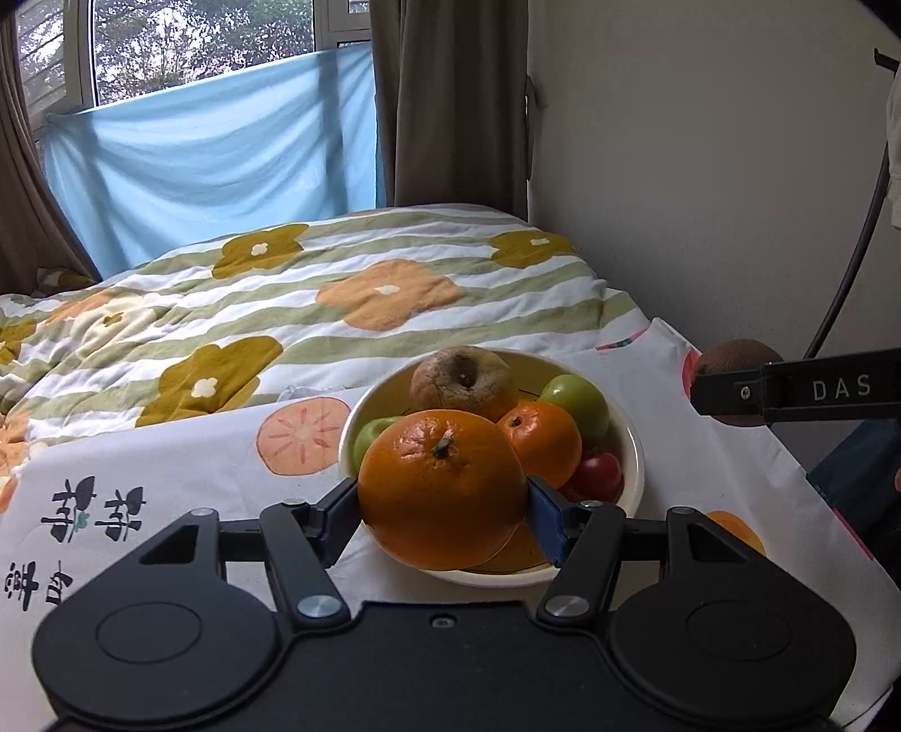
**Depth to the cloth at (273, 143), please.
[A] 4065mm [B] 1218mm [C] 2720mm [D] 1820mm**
B

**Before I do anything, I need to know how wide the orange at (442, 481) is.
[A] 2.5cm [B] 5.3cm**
B

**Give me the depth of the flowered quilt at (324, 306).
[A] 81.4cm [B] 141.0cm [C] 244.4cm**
A

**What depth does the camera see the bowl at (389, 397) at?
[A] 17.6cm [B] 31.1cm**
B

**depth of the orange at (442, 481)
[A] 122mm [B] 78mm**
A

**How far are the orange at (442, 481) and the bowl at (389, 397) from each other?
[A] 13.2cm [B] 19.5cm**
B

